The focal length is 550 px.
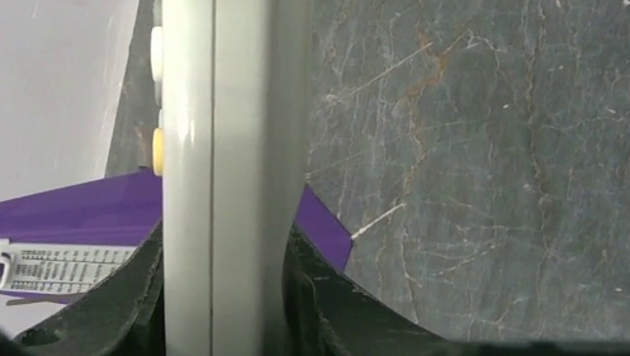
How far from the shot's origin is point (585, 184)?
24.8cm

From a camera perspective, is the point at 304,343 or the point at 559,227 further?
the point at 559,227

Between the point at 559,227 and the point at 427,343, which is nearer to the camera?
the point at 427,343

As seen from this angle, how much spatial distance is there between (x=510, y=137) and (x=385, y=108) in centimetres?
7.8

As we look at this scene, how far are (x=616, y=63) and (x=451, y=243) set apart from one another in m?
0.110

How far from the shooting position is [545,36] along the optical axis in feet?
0.857

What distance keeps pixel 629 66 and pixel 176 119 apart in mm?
224

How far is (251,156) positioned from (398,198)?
25.1cm

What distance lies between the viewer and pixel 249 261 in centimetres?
7.4

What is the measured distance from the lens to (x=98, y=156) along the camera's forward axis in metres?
0.643

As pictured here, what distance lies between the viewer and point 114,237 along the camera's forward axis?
275mm

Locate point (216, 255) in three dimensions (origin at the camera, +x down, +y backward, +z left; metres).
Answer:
(0.010, -0.073, 0.013)

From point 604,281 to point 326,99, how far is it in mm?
189

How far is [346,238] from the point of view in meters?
0.340

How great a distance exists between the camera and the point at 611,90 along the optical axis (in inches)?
9.51

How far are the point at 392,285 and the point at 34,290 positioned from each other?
193 millimetres

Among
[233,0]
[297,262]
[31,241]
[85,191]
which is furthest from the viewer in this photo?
[85,191]

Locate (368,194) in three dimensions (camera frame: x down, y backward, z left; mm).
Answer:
(10, -334, -31)

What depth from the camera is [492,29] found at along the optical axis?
280 millimetres

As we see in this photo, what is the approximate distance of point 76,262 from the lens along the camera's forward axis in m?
0.266

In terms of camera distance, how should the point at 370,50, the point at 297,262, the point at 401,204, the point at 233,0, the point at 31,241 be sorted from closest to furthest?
the point at 233,0
the point at 297,262
the point at 31,241
the point at 401,204
the point at 370,50

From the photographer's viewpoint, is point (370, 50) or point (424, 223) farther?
point (370, 50)

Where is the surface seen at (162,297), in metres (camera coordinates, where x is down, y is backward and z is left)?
(0.020, -0.089, 0.025)
